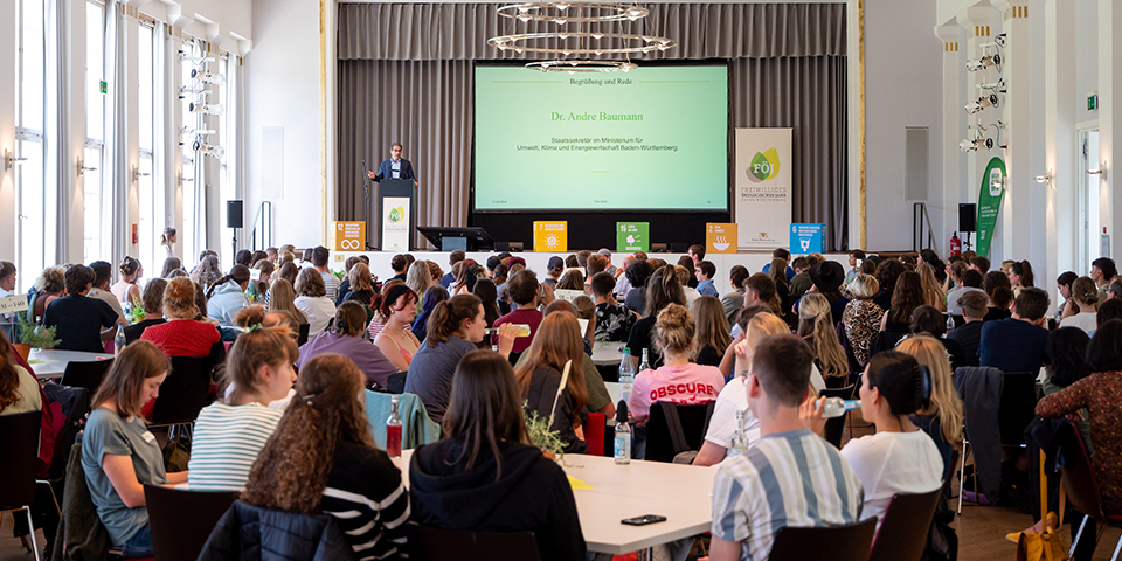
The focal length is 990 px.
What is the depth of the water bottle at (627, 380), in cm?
497.3
